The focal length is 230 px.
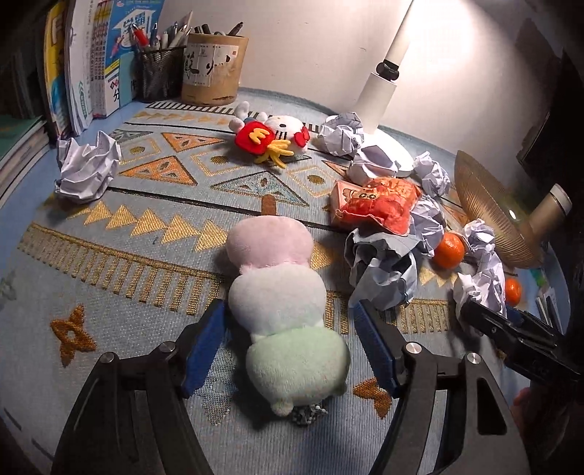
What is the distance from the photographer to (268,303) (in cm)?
10.4

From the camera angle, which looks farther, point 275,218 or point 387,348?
point 275,218

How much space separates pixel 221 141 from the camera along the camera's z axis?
228mm

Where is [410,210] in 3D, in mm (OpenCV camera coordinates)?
(95, -26, 157)

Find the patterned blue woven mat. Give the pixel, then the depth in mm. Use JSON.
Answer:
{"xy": [110, 255], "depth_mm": 118}

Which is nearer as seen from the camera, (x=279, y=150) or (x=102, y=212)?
(x=102, y=212)

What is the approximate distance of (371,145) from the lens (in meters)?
0.207

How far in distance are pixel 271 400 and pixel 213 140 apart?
24.8 centimetres

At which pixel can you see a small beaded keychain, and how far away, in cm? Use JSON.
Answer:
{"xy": [308, 413], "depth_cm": 9.8}

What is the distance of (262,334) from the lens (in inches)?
3.96

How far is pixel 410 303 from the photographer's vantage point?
0.159 metres

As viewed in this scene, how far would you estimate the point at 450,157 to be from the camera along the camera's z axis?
39.7cm

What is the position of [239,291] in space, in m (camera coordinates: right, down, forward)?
(-0.024, 0.024, 0.108)

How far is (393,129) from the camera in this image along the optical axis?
0.379m

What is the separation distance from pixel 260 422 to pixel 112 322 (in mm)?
101

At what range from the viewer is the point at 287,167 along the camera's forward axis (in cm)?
22.4

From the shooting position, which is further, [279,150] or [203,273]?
[279,150]

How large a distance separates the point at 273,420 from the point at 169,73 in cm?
44.8

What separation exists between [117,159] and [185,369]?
0.566 feet
